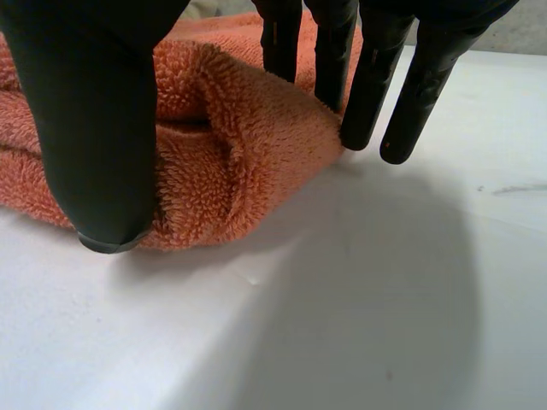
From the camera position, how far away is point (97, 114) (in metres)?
0.071

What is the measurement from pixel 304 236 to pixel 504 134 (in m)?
0.167

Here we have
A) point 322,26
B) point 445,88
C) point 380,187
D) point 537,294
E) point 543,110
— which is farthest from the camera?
point 445,88

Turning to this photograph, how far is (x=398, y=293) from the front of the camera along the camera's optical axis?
10.5 centimetres

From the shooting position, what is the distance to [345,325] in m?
0.096

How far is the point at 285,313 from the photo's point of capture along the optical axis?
100 mm

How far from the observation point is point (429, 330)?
0.094m

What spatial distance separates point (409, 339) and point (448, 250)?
43 millimetres

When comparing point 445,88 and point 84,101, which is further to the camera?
point 445,88

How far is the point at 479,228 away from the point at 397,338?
6.5cm

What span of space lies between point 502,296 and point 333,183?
0.082 meters

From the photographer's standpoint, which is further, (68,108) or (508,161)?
(508,161)

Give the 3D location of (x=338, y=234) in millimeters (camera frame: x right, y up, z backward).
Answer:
(26, -12, -129)

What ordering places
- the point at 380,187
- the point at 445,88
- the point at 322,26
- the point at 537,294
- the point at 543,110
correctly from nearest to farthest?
1. the point at 537,294
2. the point at 322,26
3. the point at 380,187
4. the point at 543,110
5. the point at 445,88

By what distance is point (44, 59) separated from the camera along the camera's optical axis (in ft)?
0.210

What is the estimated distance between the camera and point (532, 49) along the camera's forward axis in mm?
513

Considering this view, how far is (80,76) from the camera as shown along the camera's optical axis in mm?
66

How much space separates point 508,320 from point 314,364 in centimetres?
5.7

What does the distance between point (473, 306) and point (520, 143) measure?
148 millimetres

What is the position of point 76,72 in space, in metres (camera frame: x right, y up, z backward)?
(-0.038, 0.026, -0.066)

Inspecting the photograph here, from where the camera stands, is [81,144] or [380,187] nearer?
[81,144]

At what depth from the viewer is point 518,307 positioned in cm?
9.8

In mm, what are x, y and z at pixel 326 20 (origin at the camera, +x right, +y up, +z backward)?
(21, 68, -125)
